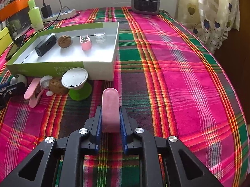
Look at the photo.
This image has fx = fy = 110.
proximity winner the checked cloth at <182, 87> vs the pink block at <110, 107> - The pink block
the pink block at <110, 107> grasp width - 1.7 cm
the pink block at <110, 107> actual length - 4.7 cm
sensor-to-green box at <67, 69> distance - 15.0 cm
